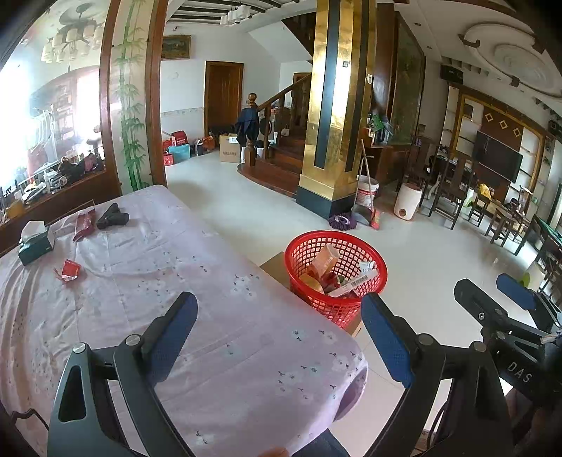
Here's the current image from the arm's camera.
Is the surface at x=347, y=379 at a shallower depth than the white bin at x=407, y=202? Return JSON.
=> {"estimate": true}
Which is the closer of the two, the gold pillar at x=333, y=115 or the broom at x=375, y=219? Return JSON.
=> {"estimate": "gold pillar"}
Say the depth of the surface at x=437, y=186. [feet] Return JSON.
=> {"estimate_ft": 9.2}
what depth is the lilac tablecloth at x=148, y=281 at
[feet] Return JSON.
=> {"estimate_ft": 1.2}
More than 20 feet between the camera and the surface at x=433, y=177? Return JSON.
=> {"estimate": false}
Which sits in front relative to the camera, the surface at x=176, y=102 or the surface at x=234, y=390? Return JSON.
=> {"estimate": "surface at x=234, y=390"}
Now find how far the broom at x=375, y=219 is from the gold pillar at x=333, y=115. [feet] Return JSON.
=> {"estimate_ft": 3.7}
